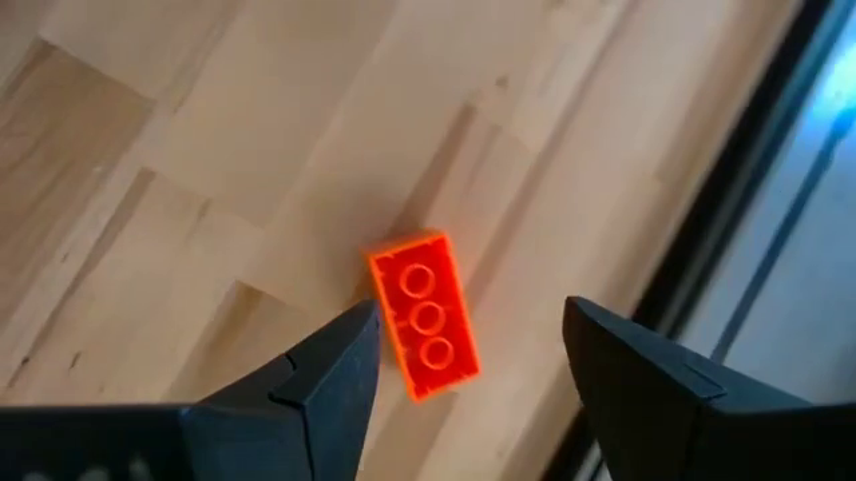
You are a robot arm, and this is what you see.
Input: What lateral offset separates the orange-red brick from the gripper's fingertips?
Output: left by 0.015 meters
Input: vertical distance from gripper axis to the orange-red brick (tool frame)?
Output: down by 0.040 meters
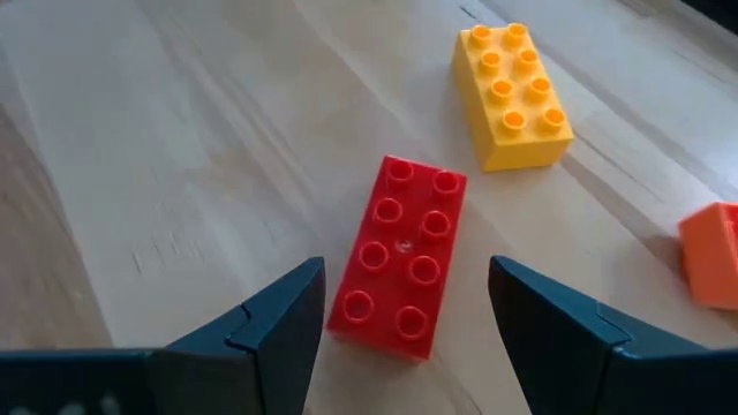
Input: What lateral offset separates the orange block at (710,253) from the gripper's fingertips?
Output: right by 0.104 meters
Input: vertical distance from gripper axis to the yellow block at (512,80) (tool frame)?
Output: up by 0.051 meters
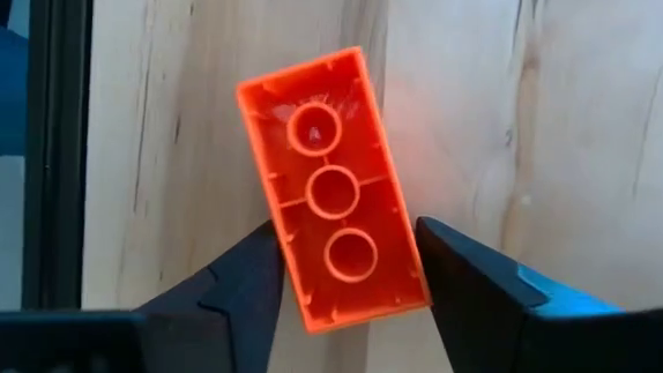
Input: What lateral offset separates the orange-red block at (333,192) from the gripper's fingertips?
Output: left by 0.008 meters
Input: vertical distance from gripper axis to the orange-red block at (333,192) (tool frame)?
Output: up by 0.021 meters
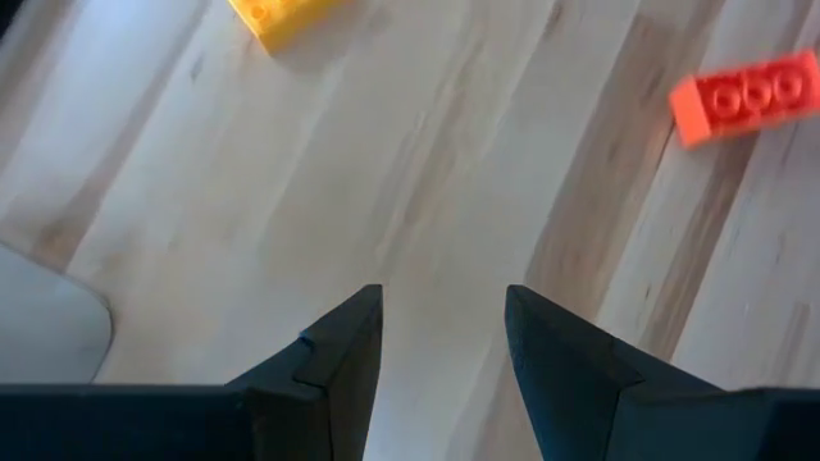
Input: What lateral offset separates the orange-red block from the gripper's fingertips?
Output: right by 0.158 meters
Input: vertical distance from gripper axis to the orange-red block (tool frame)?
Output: up by 0.051 meters
